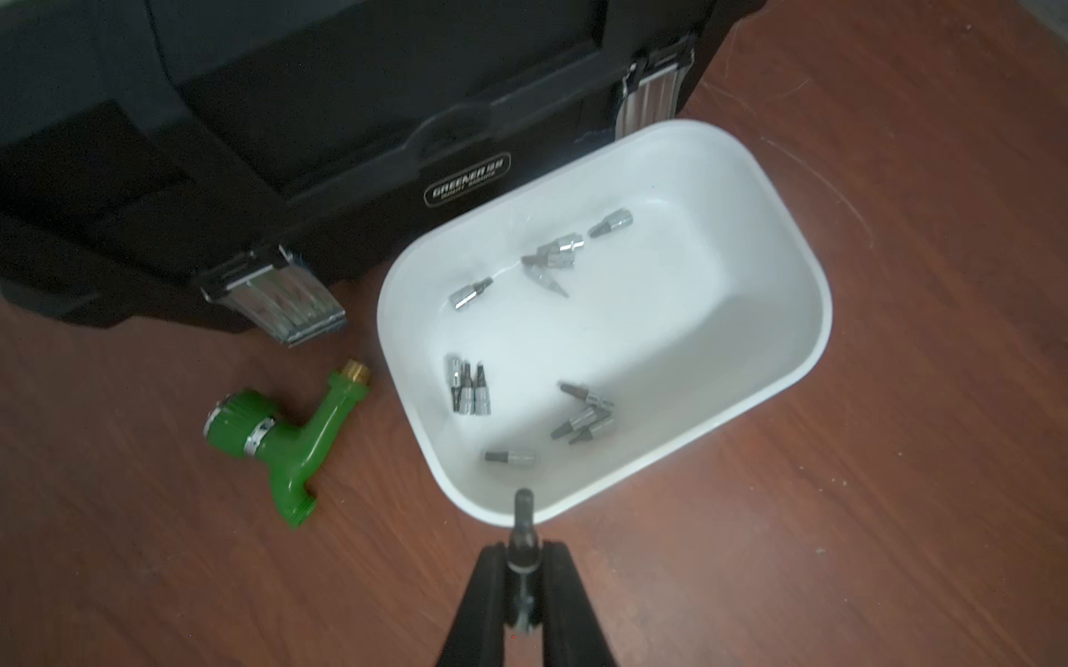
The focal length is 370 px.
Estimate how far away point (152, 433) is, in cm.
27.4
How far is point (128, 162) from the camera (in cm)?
13.4
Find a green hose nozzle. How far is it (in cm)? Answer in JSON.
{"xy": [246, 429], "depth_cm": 24.0}
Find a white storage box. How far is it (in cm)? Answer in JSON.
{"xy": [691, 325], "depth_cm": 27.3}
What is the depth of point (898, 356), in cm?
27.2
